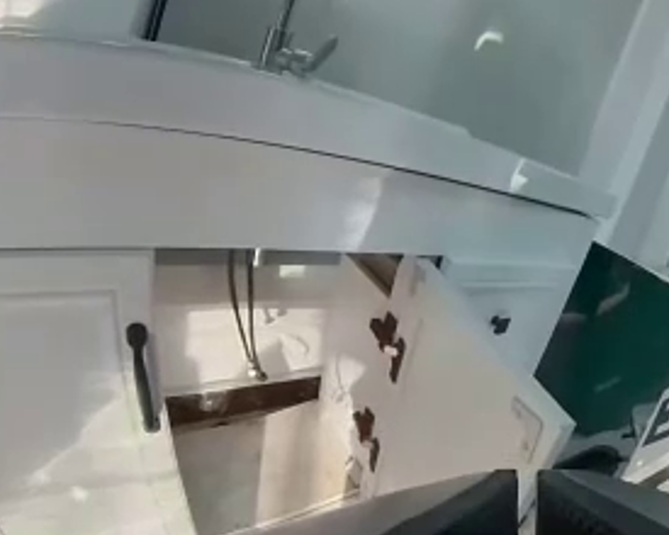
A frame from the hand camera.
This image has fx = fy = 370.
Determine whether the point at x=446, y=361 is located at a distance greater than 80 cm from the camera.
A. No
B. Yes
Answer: A.
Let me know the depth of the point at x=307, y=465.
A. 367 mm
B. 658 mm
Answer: B.
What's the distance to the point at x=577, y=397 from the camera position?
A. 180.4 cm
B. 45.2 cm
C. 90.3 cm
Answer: C.
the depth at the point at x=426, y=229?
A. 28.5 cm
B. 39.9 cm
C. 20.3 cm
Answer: B.
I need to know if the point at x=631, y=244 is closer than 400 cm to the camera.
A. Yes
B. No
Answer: A.
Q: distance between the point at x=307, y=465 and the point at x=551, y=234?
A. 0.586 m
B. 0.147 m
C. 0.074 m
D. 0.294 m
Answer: A.
